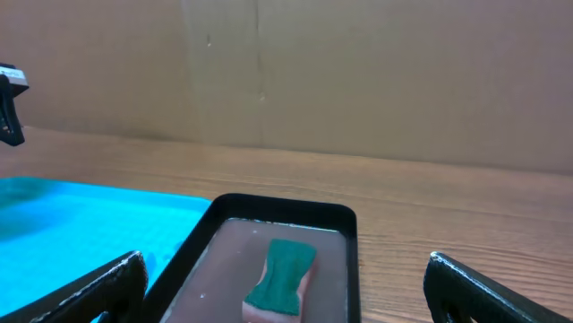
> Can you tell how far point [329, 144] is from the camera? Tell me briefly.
Depth: 624 mm.
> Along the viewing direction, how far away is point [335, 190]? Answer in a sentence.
I'd say 492 mm.
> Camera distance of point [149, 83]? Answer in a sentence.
Its depth is about 645 mm.
